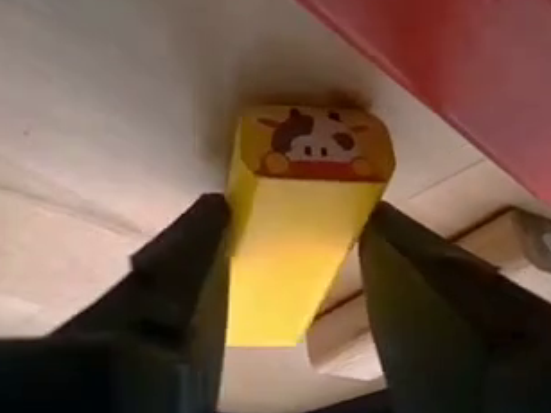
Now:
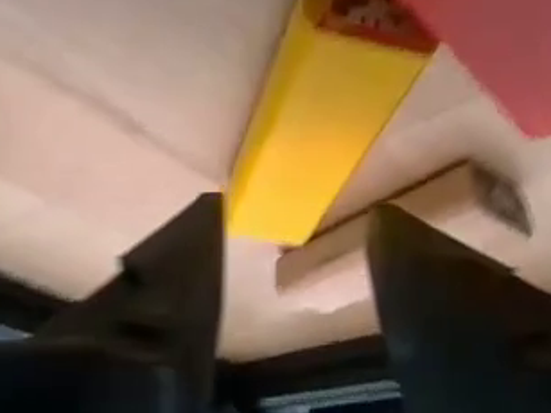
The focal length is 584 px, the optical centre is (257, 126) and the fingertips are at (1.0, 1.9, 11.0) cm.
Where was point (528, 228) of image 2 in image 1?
out of view
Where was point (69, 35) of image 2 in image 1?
[23, 143]
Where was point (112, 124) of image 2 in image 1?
[92, 222]
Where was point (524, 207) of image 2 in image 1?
out of view
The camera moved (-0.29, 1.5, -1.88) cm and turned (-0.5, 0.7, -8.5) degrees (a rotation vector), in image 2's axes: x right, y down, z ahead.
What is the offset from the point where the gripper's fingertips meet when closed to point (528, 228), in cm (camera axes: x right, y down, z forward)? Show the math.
Match in image 1: out of view, so can't triangulate
Depth ≈ 15.0 cm
Right of the camera = (x - centre x) * depth / focal length = (528 - 257) * 15.0 / 584 = 7.0 cm
Down from the camera = (y - centre y) * depth / focal length = (228 - 126) * 15.0 / 584 = 2.6 cm
Offset = (right, down, depth) - fingertips = (7.0, 2.6, 15.0) - (1.0, 1.9, 11.0) = (6.0, 0.7, 4.0) cm
Is that point where the fingertips would close? no
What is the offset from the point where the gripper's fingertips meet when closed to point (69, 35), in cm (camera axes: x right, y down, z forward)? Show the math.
Match in image 1: (23, 143)
Lens distortion: small
With the camera's turn undone = (23, 143) rotated by (0.5, -0.7, 8.5) degrees = (15, 103)
Parallax in y = 103 - 35 = 68 px
Pixels from centre = 103 - 126 = -23 px
Depth = (focal length * move down - pixels from centre * move ahead) / parallax = (584 * 1.5 - (-23) * (-1.88)) / 68 = (876 - 43.24) / 68 = 832.76 / 68 = 12.2 cm
Right of the camera = (x - centre x) * depth / focal length = (69 - 257) * 12.2 / 584 = -3.9 cm
Down from the camera = (y - centre y) * depth / focal length = (35 - 126) * 12.2 / 584 = -1.9 cm
Offset = (right, down, depth) - fingertips = (-3.9, -1.9, 12.2) - (1.0, 1.9, 11.0) = (-4.9, -3.8, 1.2) cm
Is that point where the fingertips would close? no
